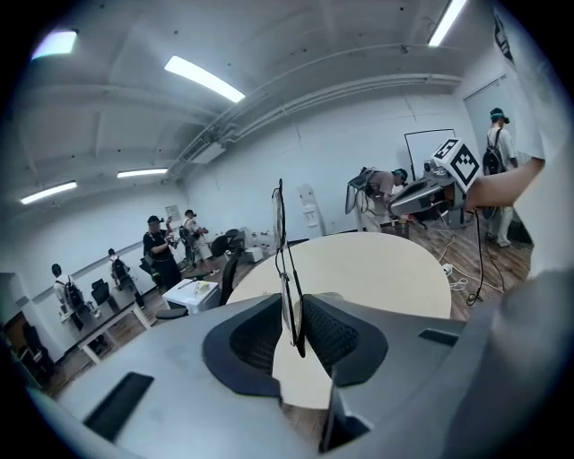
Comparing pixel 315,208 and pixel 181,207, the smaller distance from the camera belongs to pixel 315,208.
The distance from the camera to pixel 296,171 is 2.8 metres.
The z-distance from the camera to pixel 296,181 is 2.8 metres.
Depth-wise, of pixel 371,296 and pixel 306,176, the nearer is pixel 371,296.
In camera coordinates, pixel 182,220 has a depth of 3.8 metres.
